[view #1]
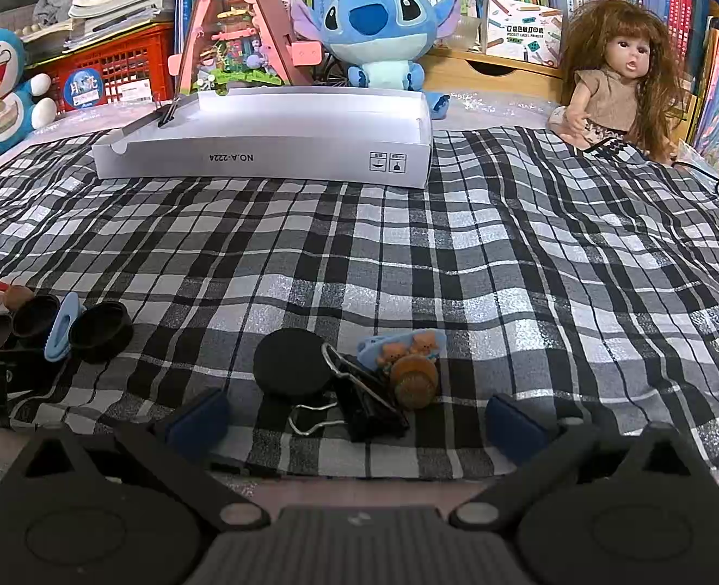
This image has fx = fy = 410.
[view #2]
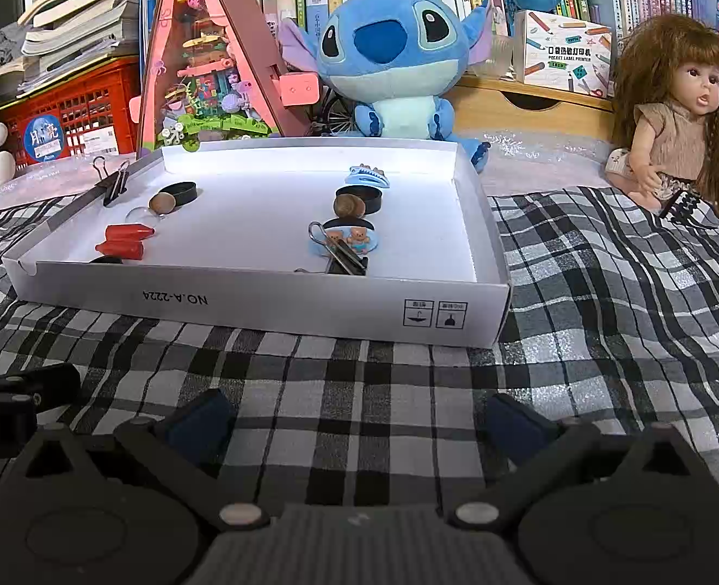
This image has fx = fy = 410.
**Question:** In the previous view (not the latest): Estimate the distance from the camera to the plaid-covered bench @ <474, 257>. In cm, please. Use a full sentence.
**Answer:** The estimated depth of the plaid-covered bench @ <474, 257> from the camera is 23.0 cm.

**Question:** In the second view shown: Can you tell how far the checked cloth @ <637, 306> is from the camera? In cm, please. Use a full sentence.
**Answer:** The estimated depth of the checked cloth @ <637, 306> from the camera is 19.8 cm.

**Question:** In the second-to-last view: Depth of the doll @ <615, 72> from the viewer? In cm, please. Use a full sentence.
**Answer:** The estimated depth of the doll @ <615, 72> from the camera is 40.3 cm.

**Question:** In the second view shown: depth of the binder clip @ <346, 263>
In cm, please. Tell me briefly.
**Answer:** The depth of the binder clip @ <346, 263> is 21.8 cm.

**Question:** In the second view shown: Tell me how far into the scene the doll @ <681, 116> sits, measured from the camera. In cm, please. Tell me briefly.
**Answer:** The camera is separated from the doll @ <681, 116> by 30.5 cm.

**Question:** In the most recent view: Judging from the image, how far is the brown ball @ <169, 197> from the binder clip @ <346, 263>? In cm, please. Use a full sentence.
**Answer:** The Euclidean distance from the brown ball @ <169, 197> to the binder clip @ <346, 263> measures 17.4 cm.

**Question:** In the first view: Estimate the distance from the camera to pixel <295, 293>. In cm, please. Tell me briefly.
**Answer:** Pixel <295, 293> is at a depth of 19.9 cm.

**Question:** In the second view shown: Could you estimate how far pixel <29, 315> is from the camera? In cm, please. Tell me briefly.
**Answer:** Judging by eye, pixel <29, 315> is 19.5 cm from the camera.

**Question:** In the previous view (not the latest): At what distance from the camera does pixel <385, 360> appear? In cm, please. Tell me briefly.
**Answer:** From the lens, pixel <385, 360> is about 16.4 cm away.

